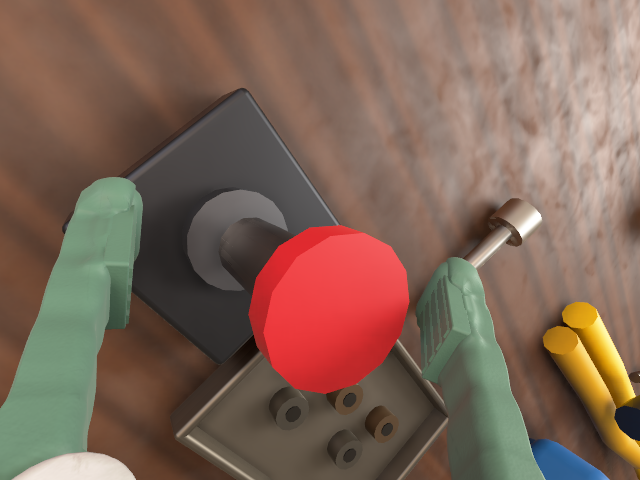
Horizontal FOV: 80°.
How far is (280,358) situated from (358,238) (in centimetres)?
3.8

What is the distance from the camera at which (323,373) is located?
108 millimetres

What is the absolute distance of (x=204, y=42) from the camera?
8.31 inches

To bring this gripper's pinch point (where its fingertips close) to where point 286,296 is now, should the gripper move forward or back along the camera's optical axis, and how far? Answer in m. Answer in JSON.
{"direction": "back", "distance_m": 0.038}

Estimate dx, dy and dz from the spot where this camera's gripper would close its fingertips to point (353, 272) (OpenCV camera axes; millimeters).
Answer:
(19, 4, -29)

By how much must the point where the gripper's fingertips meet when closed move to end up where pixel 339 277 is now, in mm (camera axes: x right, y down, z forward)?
(15, 5, -31)

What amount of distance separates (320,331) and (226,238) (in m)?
0.077

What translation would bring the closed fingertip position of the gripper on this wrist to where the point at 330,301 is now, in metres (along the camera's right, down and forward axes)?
(0.012, 0.012, -0.031)

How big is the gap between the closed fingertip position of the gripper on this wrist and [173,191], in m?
0.083

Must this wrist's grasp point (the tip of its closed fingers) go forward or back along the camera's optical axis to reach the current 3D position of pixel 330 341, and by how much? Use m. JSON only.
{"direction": "back", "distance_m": 0.028}

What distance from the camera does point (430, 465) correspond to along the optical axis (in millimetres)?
396

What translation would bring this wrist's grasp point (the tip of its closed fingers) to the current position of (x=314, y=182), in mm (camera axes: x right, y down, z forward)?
(5, -45, 127)

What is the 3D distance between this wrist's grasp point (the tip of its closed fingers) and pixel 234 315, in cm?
9.4

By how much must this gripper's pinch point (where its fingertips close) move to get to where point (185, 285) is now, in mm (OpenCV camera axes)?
(-60, 18, 61)

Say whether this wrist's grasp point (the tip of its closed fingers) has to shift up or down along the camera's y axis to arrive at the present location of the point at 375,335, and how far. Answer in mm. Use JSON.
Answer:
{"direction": "down", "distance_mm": 24}

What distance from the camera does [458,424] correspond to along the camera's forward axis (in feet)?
0.299

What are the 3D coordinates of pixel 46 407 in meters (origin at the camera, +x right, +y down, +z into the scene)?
(-0.042, 0.025, 0.058)

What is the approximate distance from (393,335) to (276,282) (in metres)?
0.045

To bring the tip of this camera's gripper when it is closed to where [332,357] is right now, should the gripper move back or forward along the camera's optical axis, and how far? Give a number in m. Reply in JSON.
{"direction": "back", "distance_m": 0.027}

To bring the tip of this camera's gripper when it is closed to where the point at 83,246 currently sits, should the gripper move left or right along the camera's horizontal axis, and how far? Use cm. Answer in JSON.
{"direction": "left", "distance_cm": 4.8}
